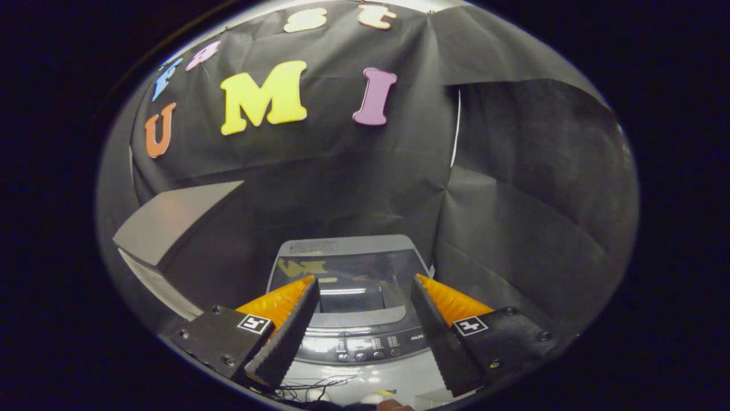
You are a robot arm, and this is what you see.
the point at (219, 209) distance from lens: 26.3 cm.
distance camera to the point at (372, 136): 70.9 cm.
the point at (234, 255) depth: 29.1 cm.
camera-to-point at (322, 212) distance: 82.6 cm.
